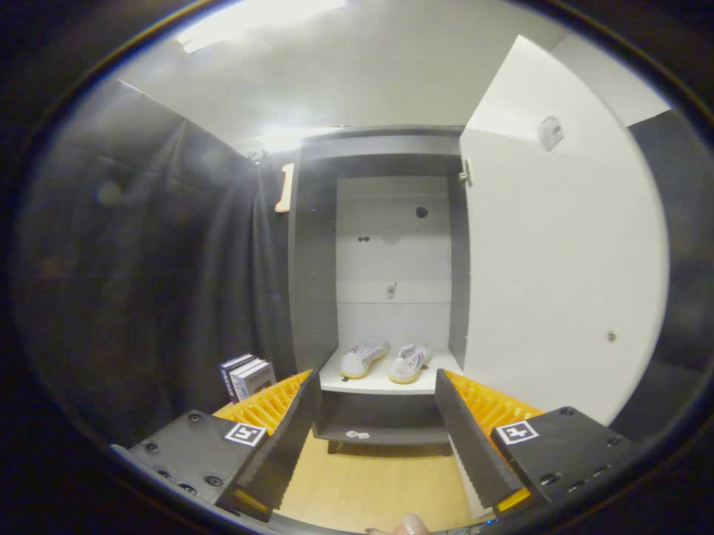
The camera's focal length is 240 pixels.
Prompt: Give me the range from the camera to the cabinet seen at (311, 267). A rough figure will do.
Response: 54 centimetres

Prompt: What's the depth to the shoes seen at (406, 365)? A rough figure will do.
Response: 49 centimetres

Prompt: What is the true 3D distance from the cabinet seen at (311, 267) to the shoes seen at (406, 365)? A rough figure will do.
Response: 33 centimetres

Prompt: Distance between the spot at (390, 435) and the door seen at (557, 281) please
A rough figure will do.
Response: 55 centimetres

